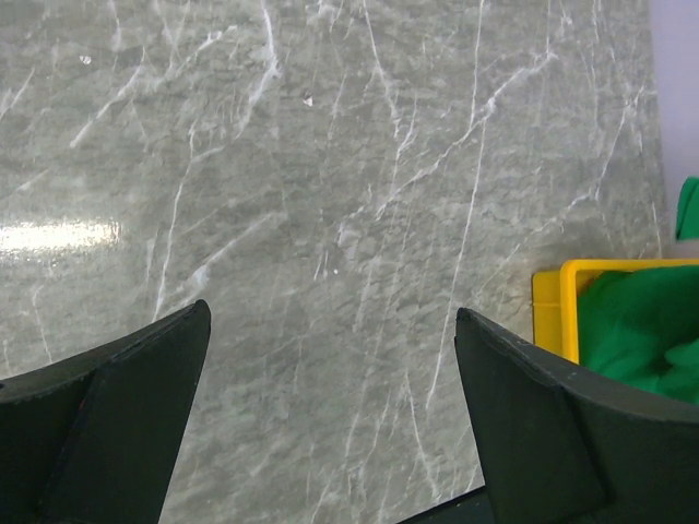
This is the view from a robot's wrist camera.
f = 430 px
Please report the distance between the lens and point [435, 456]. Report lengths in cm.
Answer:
44.4cm
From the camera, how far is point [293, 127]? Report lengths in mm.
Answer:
386mm
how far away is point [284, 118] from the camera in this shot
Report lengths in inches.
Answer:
15.0in
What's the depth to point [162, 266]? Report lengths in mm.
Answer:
332mm
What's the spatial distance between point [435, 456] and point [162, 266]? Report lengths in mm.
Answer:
329mm
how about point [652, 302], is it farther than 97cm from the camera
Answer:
No
